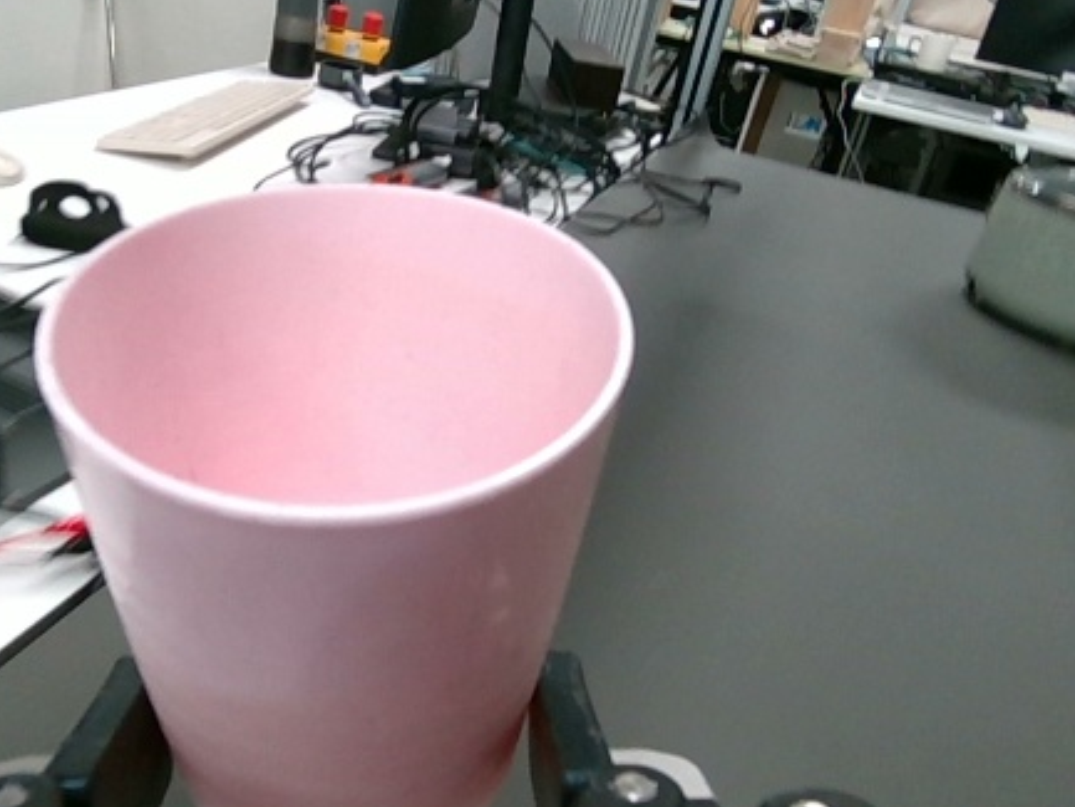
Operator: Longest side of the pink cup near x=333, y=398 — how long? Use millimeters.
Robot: 95 mm
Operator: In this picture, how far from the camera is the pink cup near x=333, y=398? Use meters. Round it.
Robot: 0.16 m
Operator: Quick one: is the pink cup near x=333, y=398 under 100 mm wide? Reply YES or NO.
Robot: YES
